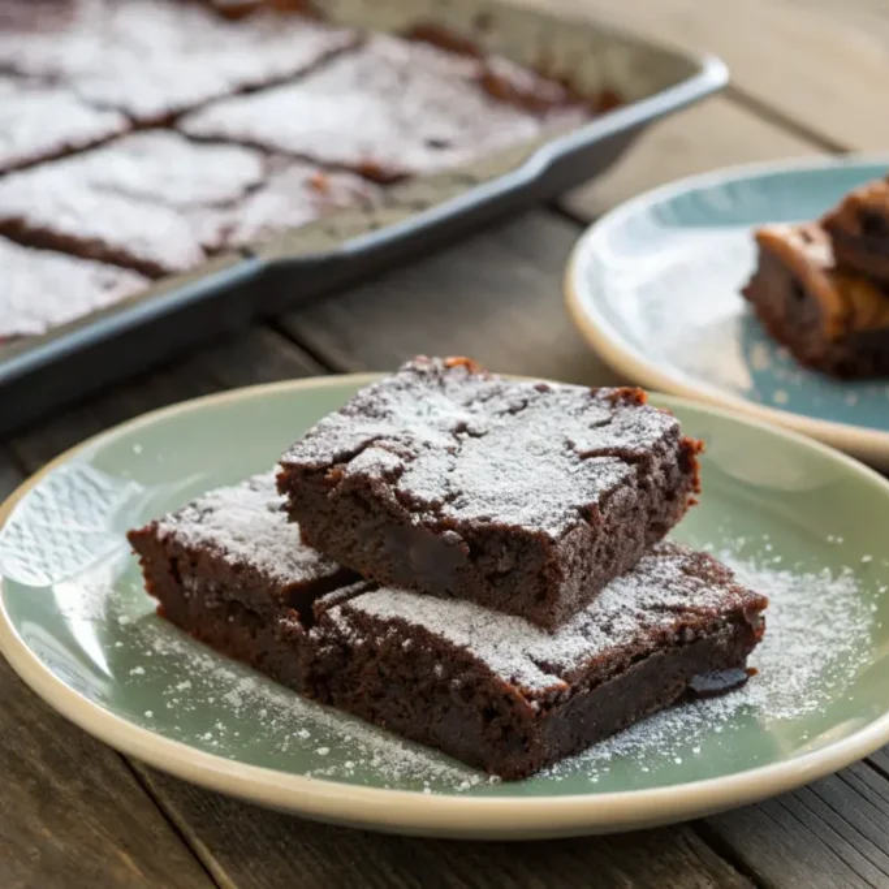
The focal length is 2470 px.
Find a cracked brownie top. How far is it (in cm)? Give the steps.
Pixel: (486, 445)
Edges: (293, 445), (693, 445)
Size in pixels = 693 − 293 = 400 px
Real size ≈ 7.1 cm
Depth = focal length × real size / size in pixels = 2470 × 7.1 / 400 = 43.8 cm
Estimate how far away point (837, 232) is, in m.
0.577
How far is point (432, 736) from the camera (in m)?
0.411
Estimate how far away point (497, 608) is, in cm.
41.8
